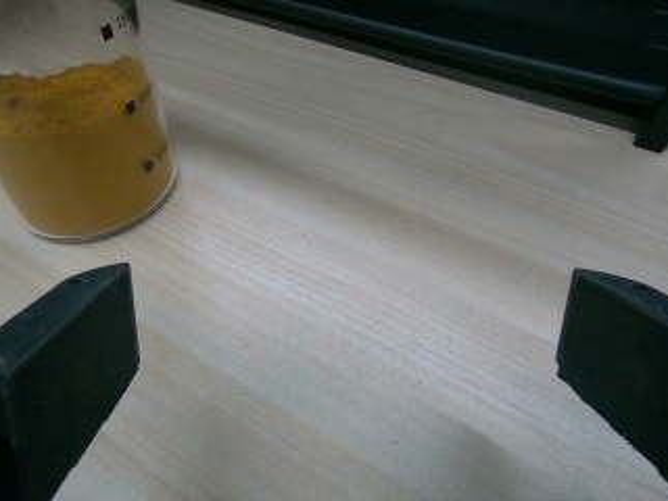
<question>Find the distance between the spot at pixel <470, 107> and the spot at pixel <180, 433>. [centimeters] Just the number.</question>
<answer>23.5</answer>
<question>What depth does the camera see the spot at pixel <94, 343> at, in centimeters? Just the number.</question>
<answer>7.2</answer>
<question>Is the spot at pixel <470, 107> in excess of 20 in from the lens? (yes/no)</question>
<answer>no</answer>
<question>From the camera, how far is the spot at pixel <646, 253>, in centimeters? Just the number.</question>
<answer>20.4</answer>
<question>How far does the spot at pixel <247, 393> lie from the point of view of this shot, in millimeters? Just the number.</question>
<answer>157</answer>
